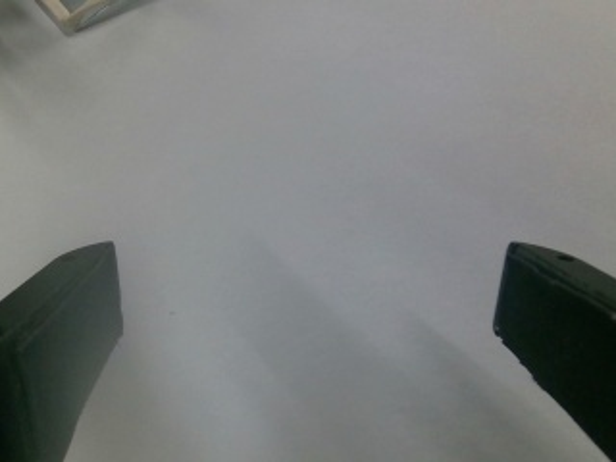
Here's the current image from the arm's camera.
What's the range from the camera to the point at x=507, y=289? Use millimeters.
about 95mm
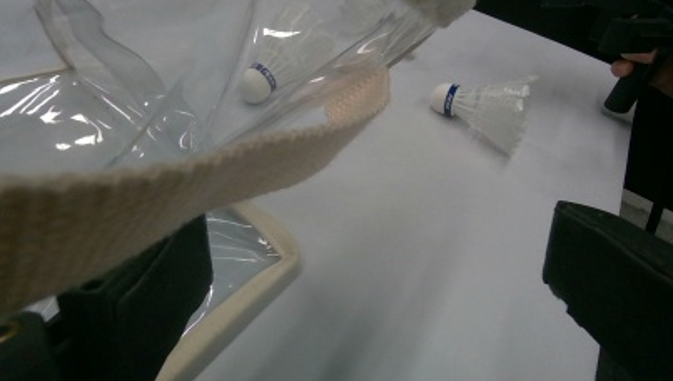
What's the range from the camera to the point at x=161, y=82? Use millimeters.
about 278mm
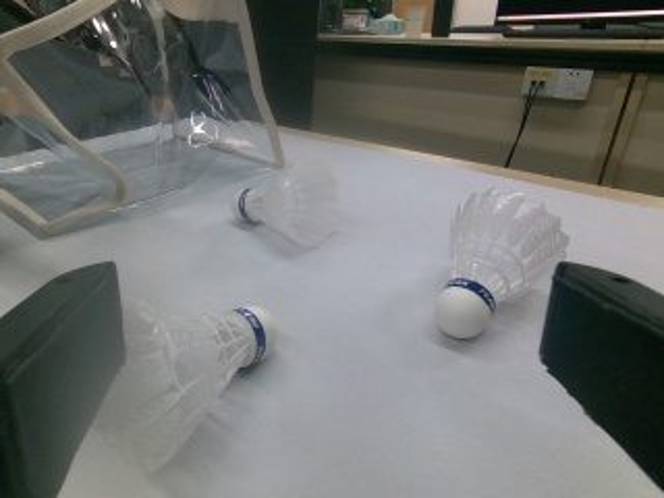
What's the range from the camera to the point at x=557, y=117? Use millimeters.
about 1413mm
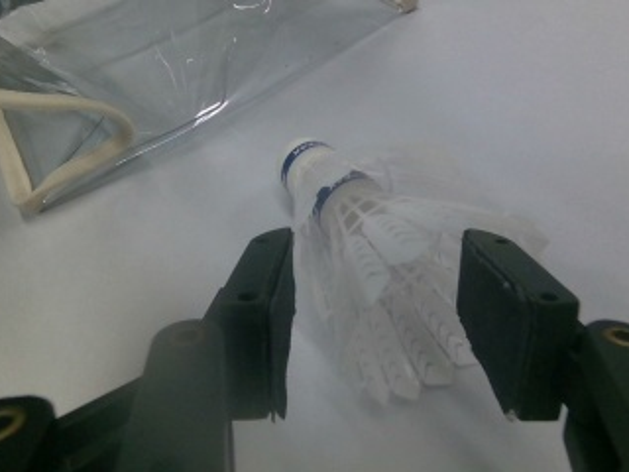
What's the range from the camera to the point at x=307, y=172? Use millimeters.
about 173mm
